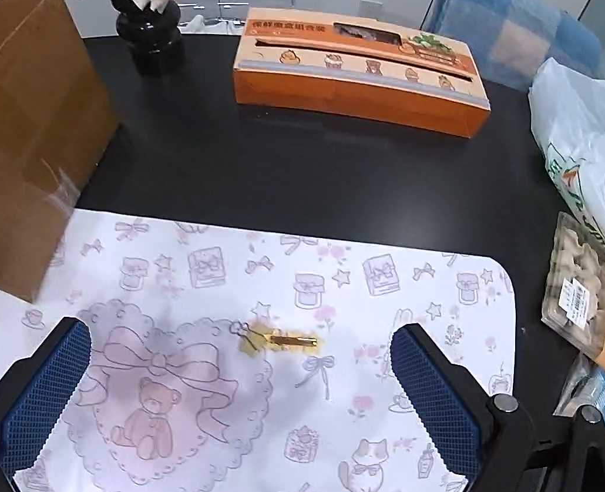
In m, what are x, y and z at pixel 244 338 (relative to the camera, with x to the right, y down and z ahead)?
(-0.057, 0.095, 0.366)

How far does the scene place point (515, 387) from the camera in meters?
0.38

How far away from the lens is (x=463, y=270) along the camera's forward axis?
0.42m

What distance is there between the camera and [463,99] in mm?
429

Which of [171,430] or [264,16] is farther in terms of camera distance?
[264,16]

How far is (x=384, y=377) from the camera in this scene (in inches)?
14.60

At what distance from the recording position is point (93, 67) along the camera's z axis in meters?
0.33

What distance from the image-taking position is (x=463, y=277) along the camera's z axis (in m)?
0.42

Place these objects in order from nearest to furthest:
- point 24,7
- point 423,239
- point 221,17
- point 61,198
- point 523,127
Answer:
point 24,7 < point 61,198 < point 423,239 < point 523,127 < point 221,17

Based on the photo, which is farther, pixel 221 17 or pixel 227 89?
pixel 221 17

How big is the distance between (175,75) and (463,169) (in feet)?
1.42

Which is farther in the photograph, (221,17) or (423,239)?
(221,17)

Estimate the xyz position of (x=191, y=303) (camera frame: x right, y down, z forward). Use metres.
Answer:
(-0.116, 0.061, 0.372)

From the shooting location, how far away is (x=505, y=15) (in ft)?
1.84

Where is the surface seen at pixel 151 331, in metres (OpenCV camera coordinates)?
(-0.156, 0.092, 0.356)

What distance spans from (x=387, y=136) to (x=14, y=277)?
0.49 meters

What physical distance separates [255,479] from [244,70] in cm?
46.1

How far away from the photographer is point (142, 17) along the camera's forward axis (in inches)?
14.93

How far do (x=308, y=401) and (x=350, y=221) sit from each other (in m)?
0.20

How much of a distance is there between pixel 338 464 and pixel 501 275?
300mm

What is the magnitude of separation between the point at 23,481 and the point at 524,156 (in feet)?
2.72

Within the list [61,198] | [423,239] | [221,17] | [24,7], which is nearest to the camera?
[24,7]

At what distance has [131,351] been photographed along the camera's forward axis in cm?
34.6
